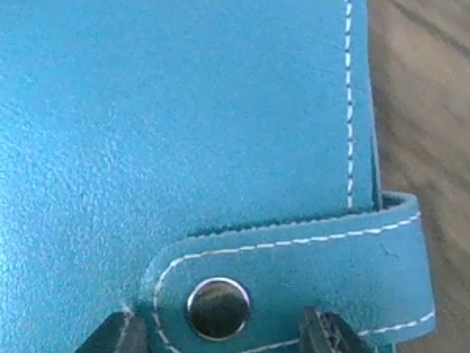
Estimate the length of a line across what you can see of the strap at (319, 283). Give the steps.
Actual span ≈ 4.4 cm
Endpoints: (148, 323), (424, 260)
Span in pixels = √((424 − 148)² + (323 − 260)²) = 283 px
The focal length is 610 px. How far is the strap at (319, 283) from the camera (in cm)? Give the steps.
Depth = focal length × actual span ÷ span in pixels = 610 × 4.4 ÷ 283 = 9.5 cm
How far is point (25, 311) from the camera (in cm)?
9.3
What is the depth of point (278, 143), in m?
0.097
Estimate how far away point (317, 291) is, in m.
0.092
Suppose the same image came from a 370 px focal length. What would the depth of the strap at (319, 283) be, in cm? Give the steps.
Depth = focal length × actual span ÷ span in pixels = 370 × 4.4 ÷ 283 = 5.8 cm
